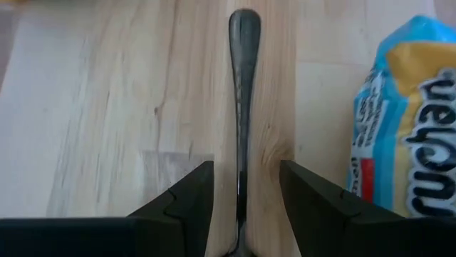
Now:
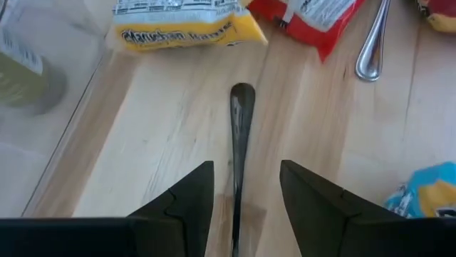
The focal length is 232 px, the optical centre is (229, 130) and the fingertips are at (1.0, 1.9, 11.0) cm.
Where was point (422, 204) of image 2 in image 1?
[397, 80]
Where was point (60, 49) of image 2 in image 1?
out of view
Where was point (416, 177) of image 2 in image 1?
[382, 49]
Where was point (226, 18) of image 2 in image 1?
out of view
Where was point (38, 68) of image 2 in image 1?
out of view
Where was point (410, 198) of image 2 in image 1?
[381, 79]
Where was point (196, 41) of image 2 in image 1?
out of view
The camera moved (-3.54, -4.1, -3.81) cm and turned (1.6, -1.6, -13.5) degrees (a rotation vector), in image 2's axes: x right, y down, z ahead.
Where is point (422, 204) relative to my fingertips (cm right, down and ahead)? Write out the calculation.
In image 1: (397, 80)
Lens distortion: small
Corrected for the turn = (397, 80) rotated by (-1.6, 1.6, 13.5) degrees = (413, 128)
Disparity in y = 128 − 204 = -76 px
Pixels from centre = 128 − 130 = -2 px
Depth = (focal length × move down − pixels from centre × move ahead) / disparity = (232 × (-4.1) − (-2) × (-3.81)) / (-76) = (-951.2 − 7.62) / (-76) = -958.82 / (-76) = 12.6 cm
Right of the camera = (x − centre x) × depth / focal length = (422 − 229) × 12.6 / 232 = 10.5 cm
Down from the camera = (y − centre y) × depth / focal length = (204 − 130) × 12.6 / 232 = 4.0 cm
From the fingertips = (right, down, depth) − fingertips = (10.5, 4.0, 12.6) − (1.0, 1.9, 11.0) = (9.5, 2.1, 1.6) cm
Between the fingers? no
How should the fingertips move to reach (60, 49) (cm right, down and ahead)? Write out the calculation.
In image 1: out of view, so can't triangulate
Depth by eye ≈ 19.5 cm
Right of the camera ≈ -14.4 cm
Down from the camera ≈ -6.9 cm
From the fingertips = (right, down, depth) − fingertips = (-14.4, -6.9, 19.5) − (1.0, 1.9, 11.0) = (-15.4, -8.8, 8.5) cm
Between the fingers? no
